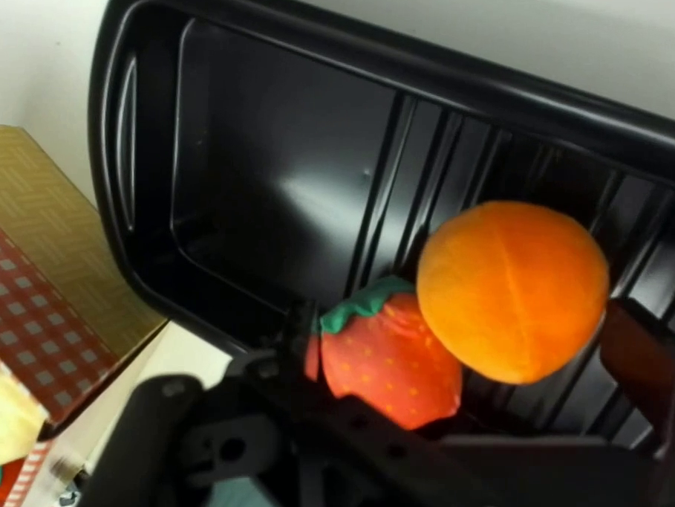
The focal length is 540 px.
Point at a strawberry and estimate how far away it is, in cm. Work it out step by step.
Position in the image: (391, 358)
Endpoints: (343, 302), (419, 428)
Span in pixels = √((419 − 343)² + (428 − 302)²) = 147 px
Real span ≈ 4.9 cm
Depth = focal length × real span ÷ span in pixels = 540 × 4.9 ÷ 147 = 18.0 cm
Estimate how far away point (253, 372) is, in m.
0.115
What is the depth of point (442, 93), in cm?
14.7
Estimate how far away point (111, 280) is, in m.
0.266
